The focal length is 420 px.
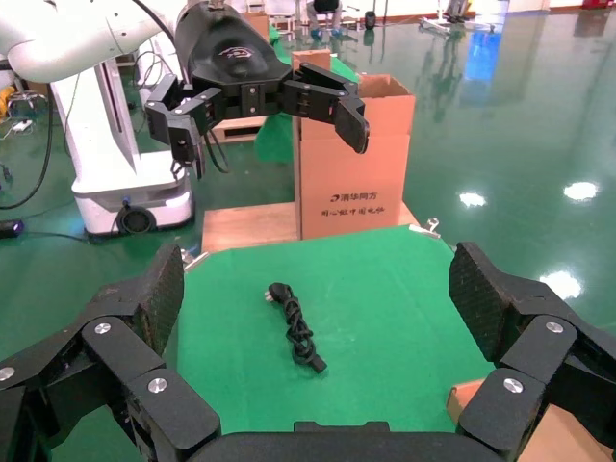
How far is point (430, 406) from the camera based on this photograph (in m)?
0.583

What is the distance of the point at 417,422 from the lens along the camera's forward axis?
0.564 m

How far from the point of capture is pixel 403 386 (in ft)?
1.999

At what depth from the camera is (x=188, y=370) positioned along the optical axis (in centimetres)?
62.6

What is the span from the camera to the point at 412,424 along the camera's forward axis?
1.835 ft

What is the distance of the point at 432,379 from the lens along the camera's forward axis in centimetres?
62.1
